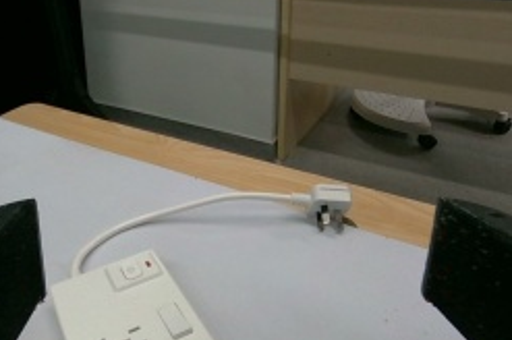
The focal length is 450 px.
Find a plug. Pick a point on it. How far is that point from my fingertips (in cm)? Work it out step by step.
Where the fingertips would meet: at (229, 223), depth ~ 11.2 cm
Plug: at (330, 193), depth ~ 39.8 cm
Ahead = object depth - fingertip depth = 39.8 - 11.2 = 28.6 cm
Right of the fingertips ~ 11.3 cm
Down from the fingertips ~ -0.5 cm
Distance = sqrt(ahead**2 + right**2 + down**2) = sqrt(28.6**2 + 11.3**2 + (-0.5)**2) = 30.8 cm
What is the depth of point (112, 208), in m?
0.456
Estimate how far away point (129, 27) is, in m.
1.772
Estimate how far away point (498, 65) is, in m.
1.213
